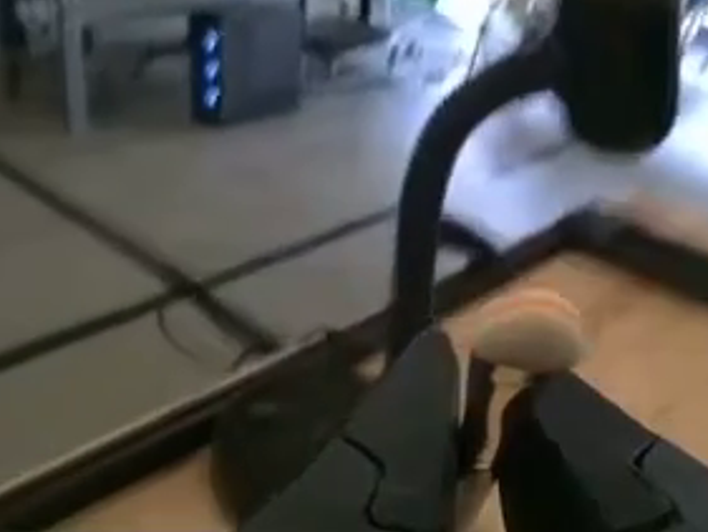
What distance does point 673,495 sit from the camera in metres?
0.06

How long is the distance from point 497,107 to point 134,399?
5.437 ft

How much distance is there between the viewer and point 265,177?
3054mm

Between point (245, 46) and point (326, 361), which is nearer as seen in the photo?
point (326, 361)

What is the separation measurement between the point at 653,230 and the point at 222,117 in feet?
9.54

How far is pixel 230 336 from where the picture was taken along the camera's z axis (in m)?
2.12

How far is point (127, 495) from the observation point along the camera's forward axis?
1.479 feet

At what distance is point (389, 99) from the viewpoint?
12.936 ft

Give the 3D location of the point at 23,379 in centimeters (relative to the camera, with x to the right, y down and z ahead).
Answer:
(-75.8, 26.0, 194.0)

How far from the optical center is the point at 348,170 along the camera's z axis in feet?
10.28

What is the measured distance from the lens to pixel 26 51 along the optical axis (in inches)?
147.12

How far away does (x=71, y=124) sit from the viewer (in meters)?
3.37

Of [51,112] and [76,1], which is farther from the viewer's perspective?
[51,112]

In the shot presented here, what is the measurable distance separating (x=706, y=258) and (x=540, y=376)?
68.5 centimetres

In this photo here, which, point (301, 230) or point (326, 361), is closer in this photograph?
point (326, 361)

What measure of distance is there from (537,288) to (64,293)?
72.98 inches

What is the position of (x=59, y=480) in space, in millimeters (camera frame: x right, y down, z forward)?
(-153, 112, 440)

